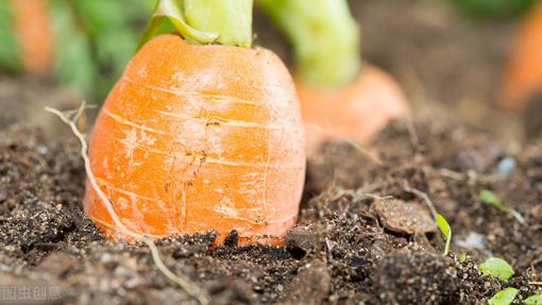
Now determine: point [457, 155] or the carrot root at [200, 143], which is farther from the camera? point [457, 155]
From this vantage point, how far off is the carrot at [321, 37]? Measure in millimetres. Digits only. 313
Give the depth of the small stone in soil at [405, 217] relative to the camera. Measure in millimetres. Digits only. 225
